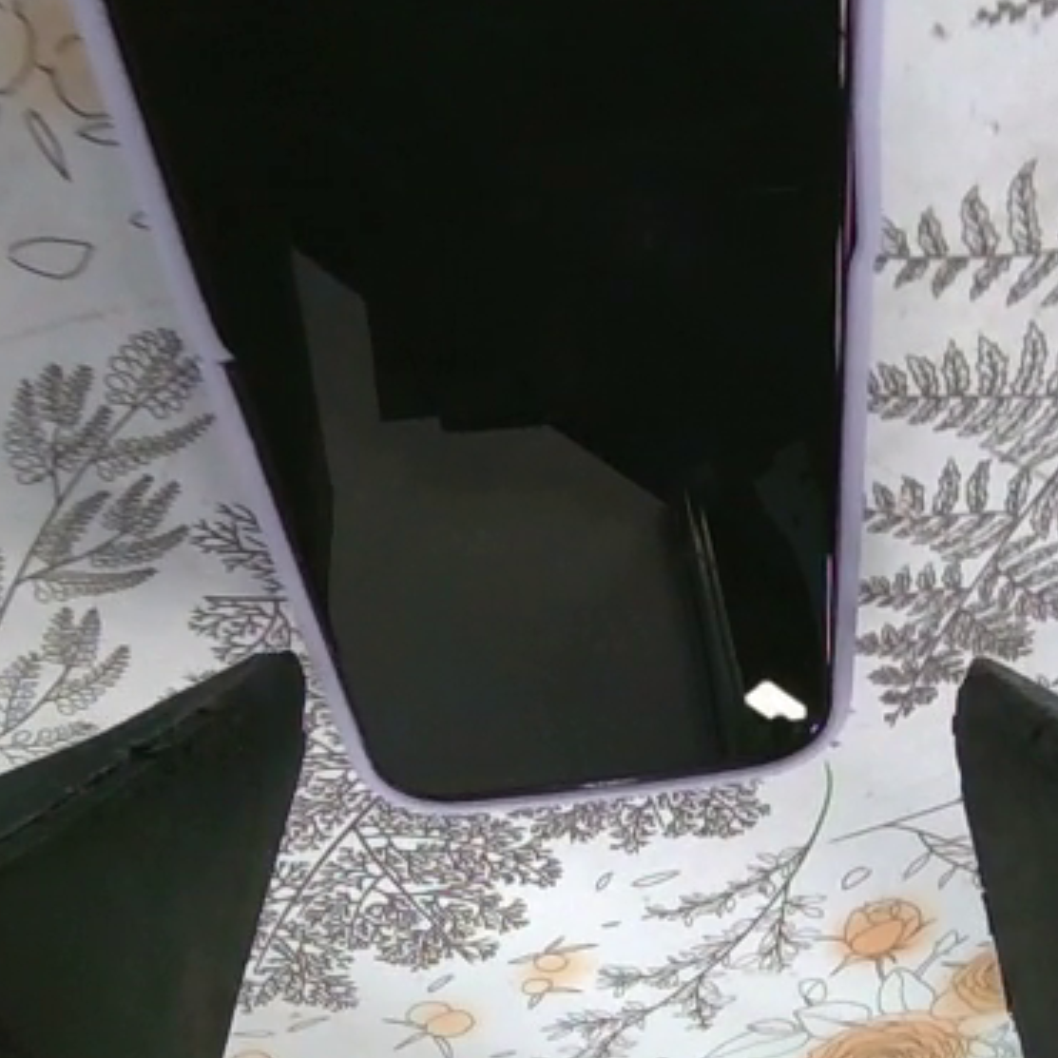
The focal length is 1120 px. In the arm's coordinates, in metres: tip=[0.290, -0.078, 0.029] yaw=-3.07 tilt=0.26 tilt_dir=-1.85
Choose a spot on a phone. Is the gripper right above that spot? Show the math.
Phone: pixel (540, 95)
Going straight down, the gripper lands at: (618, 643)
Offset right in the image ≈ -0.008 m
Offset up in the image ≈ 0.075 m
Image right, in the arm's axes = (cos(yaw), sin(yaw)) = (cos(-3.07), sin(-3.07)) = (-0.997, -0.072)
Image up, in the arm's axes = (-sin(yaw), cos(yaw)) = (0.072, -0.997)
Move = offset right * image right + offset up * image up = -0.008 * (-0.997, -0.072) + 0.075 * (0.072, -0.997) = (0.013, -0.074) m
New position = tip + move = (0.290, -0.078) + (0.013, -0.074) = (0.303, -0.152) m
Length of the move = sqrt(0.013^2 + (-0.074)^2) = 0.075 m
Lined up (within 0.02 m)? 0.075 >= 0.02, so no
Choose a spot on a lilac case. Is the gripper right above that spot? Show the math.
Lilac case: pixel (865, 32)
Going straight down, the gripper lands at: (618, 643)
Offset right in the image ≈ 0.025 m
Offset up in the image ≈ 0.080 m
Image right, in the arm's axes = (cos(yaw), sin(yaw)) = (cos(-3.07), sin(-3.07)) = (-0.997, -0.072)
Image up, in the arm's axes = (-sin(yaw), cos(yaw)) = (0.072, -0.997)
Move = offset right * image right + offset up * image up = 0.025 * (-0.997, -0.072) + 0.080 * (0.072, -0.997) = (-0.019, -0.082) m
New position = tip + move = (0.290, -0.078) + (-0.019, -0.082) = (0.271, -0.160) m
Length of the move = sqrt((-0.019)^2 + (-0.082)^2) = 0.084 m
Lined up (within 0.02 m)? 0.084 >= 0.02, so no
